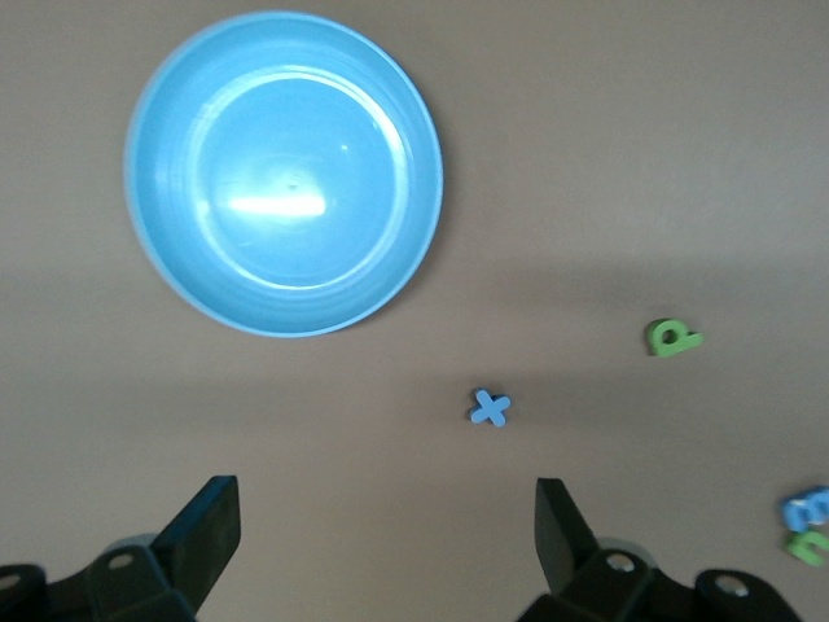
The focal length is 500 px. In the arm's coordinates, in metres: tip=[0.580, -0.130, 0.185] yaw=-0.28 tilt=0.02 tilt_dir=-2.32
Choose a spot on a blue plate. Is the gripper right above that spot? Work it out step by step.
Blue plate: at (283, 165)
Spot straight below the gripper: (406, 376)
Offset right in the image ≈ -0.077 m
Offset up in the image ≈ 0.146 m
Image right, in the arm's axes = (cos(yaw), sin(yaw)) = (cos(-0.28), sin(-0.28)) = (0.961, -0.276)
Image up, in the arm's axes = (-sin(yaw), cos(yaw)) = (0.276, 0.961)
Move = offset right * image right + offset up * image up = -0.077 * (0.961, -0.276) + 0.146 * (0.276, 0.961) = (-0.034, 0.162) m
Target = tip + move = (0.580, -0.130) + (-0.034, 0.162) = (0.546, 0.032) m
Length of the move = sqrt((-0.034)^2 + 0.162^2) = 0.166 m
Lined up (within 0.02 m)? 0.166 >= 0.02, so no
